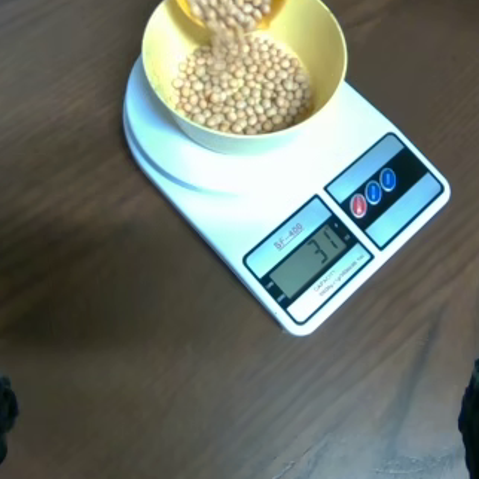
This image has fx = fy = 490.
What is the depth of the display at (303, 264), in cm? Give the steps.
Physical size ≈ 4.9 cm
Edge pixels: (279, 286), (336, 235)
Size in the image = √((336 − 279)² + (286 − 235)²) = 76 px
Distance = focal length × physical size / size in the image = 490 × 4.9 / 76 = 31.6 cm
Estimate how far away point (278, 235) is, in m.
0.305
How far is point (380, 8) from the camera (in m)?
0.401
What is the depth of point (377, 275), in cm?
31.9
